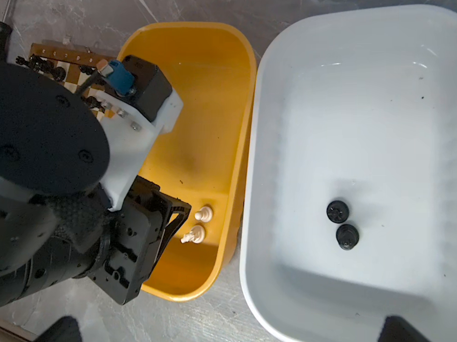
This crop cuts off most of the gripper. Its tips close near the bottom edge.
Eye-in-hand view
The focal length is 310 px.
How far must the fingertips go to be at the yellow tub @ <198, 159>?
About 10.5 in
